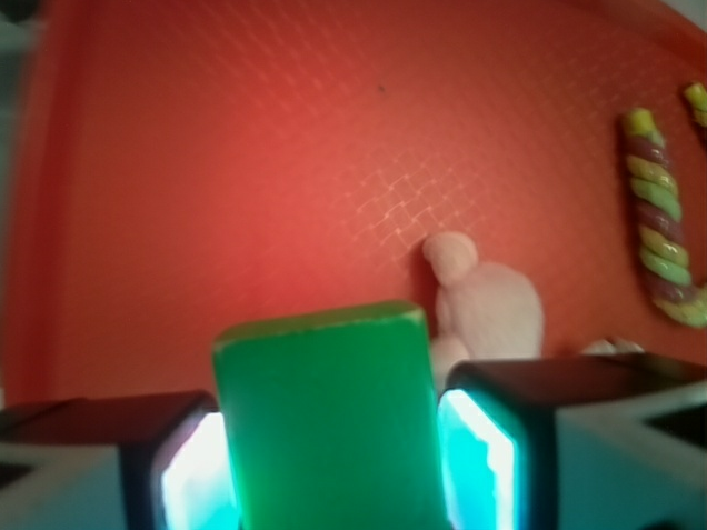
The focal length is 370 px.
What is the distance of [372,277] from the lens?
16.4 centimetres

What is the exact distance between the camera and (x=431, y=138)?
0.543ft

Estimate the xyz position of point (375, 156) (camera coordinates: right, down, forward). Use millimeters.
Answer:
(10, -48, 163)

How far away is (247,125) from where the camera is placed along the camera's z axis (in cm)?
15.7

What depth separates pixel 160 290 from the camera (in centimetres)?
15.5

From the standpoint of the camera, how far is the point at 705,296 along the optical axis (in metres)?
0.172

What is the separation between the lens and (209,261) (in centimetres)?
15.7

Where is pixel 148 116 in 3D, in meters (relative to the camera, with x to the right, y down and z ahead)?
(-0.089, -0.065, 0.152)

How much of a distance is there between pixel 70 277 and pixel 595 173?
0.247m

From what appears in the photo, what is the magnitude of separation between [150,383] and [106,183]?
3.57 inches

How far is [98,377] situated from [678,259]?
276 millimetres

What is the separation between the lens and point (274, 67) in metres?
0.157

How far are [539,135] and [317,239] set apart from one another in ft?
0.374

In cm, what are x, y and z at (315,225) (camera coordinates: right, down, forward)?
(-1.7, -1.8, 16.1)

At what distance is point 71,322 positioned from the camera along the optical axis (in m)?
0.152

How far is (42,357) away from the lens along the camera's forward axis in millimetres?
147

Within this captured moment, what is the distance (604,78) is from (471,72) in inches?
2.70

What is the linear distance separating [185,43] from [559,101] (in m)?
0.173
